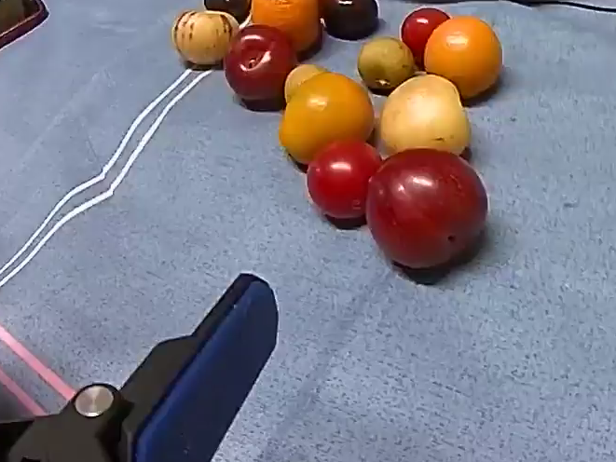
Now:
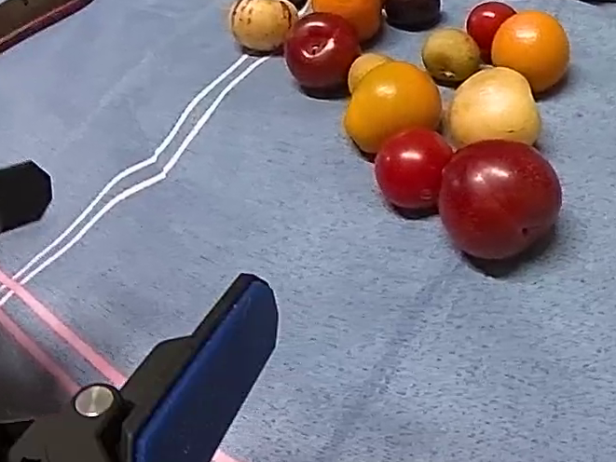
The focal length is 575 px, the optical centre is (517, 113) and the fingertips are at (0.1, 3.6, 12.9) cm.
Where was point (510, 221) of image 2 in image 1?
[435, 230]
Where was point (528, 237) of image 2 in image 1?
[455, 244]
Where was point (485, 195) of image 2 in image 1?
[409, 204]
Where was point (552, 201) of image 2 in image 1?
[477, 209]
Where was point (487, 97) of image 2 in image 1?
[415, 106]
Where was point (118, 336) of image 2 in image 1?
[70, 353]
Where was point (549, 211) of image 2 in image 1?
[474, 219]
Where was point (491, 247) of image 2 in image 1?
[418, 256]
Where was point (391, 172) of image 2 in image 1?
[323, 184]
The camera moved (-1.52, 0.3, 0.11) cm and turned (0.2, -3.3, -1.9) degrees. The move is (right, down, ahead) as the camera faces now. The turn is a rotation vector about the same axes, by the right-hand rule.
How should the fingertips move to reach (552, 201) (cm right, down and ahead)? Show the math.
Match in image 1: (477, 209)
Lens distortion: small
Without the rotation = (477, 209) rotated by (-0.2, 3.3, 1.9) degrees = (507, 210)
Parallax in x = 507 - 552 = -45 px
Pixels from centre = 507 - 517 = -10 px
Depth = (focal length * move right - pixels from centre * move ahead) / parallax = (575 * (-1.52) - (-10) * 0.11) / (-45) = (-874 - (-1.1)) / (-45) = -872.9 / (-45) = 19.4 cm
Right of the camera = (x - centre x) * depth / focal length = (552 - 517) * 19.4 / 575 = 1.2 cm
Down from the camera = (y - centre y) * depth / focal length = (201 - 113) * 19.4 / 575 = 3.0 cm
Offset = (right, down, depth) - fingertips = (1.2, 3.0, 19.4) - (0.1, 3.6, 12.9) = (1.1, -0.6, 6.5) cm
Between the fingers? no
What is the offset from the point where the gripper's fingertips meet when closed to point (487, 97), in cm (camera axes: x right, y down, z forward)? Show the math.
Match in image 1: (415, 106)
Lens distortion: small
Without the rotation = (415, 106) rotated by (-0.2, 3.3, 1.9) degrees = (449, 105)
Parallax in x = 449 - 487 = -38 px
Pixels from centre = 449 - 517 = -68 px
Depth = (focal length * move right - pixels from centre * move ahead) / parallax = (575 * (-1.52) - (-68) * 0.11) / (-38) = (-874 - (-7.48)) / (-38) = -866.52 / (-38) = 22.8 cm
Right of the camera = (x - centre x) * depth / focal length = (487 - 517) * 22.8 / 575 = -1.2 cm
Down from the camera = (y - centre y) * depth / focal length = (97 - 113) * 22.8 / 575 = -0.6 cm
Offset = (right, down, depth) - fingertips = (-1.2, -0.6, 22.8) - (0.1, 3.6, 12.9) = (-1.3, -4.2, 9.9) cm
Between the fingers? no
